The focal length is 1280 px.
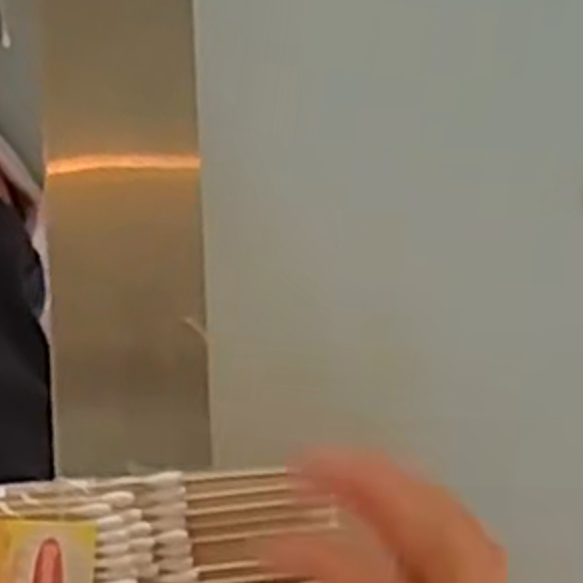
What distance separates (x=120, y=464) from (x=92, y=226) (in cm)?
7.9

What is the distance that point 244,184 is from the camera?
1.416 feet

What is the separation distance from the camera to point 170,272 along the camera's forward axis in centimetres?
42.6

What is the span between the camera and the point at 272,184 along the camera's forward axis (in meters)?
0.43

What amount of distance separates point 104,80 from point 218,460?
132 millimetres

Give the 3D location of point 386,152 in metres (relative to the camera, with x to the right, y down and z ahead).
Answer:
(0.033, -0.048, 0.444)

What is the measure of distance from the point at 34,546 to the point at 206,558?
5.6 centimetres

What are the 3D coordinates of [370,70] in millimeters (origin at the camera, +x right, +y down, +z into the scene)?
(27, -76, 446)

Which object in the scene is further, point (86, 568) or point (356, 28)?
point (356, 28)

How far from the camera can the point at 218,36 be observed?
438 mm

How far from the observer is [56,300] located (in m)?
0.42

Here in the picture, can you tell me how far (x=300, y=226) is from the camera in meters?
0.43

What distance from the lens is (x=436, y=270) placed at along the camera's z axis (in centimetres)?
44.3

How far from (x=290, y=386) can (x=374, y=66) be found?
0.12 meters

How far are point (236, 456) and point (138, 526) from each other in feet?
0.13

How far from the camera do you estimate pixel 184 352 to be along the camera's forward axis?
424mm

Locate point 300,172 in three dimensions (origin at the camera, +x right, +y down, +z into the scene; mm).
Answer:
(3, -40, 436)

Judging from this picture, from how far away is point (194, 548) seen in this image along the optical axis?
41.2 cm

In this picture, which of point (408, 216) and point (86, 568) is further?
point (408, 216)

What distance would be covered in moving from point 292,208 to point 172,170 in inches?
1.66
